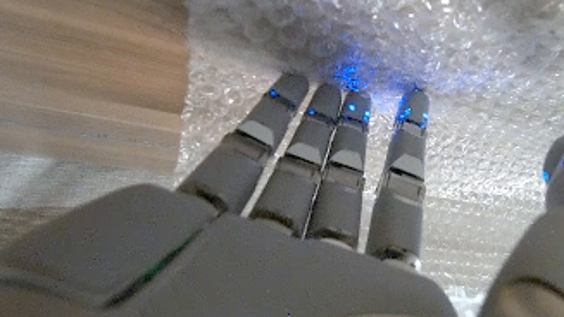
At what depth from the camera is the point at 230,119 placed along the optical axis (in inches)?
6.71

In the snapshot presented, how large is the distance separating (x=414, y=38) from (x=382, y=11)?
1.5 cm

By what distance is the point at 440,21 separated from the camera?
100 millimetres

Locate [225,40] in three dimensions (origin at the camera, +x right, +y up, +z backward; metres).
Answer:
(-0.016, 0.034, -0.125)

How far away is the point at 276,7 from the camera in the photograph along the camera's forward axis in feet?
0.352

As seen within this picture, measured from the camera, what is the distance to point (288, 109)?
0.124 meters

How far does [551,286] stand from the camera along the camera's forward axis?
47 mm

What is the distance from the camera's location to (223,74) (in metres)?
0.142

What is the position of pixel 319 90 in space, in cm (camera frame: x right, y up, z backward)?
(1.4, 2.2, -13.4)

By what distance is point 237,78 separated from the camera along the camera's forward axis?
143 mm

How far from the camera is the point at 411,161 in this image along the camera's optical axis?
0.111 meters

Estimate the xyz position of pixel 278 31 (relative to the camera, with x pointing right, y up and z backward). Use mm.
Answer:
(0, 35, -116)

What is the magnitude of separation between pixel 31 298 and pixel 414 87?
11.3 cm

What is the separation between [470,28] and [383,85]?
0.038 meters

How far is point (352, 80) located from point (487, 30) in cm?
4.8

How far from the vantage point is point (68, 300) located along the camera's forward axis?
2.37 inches
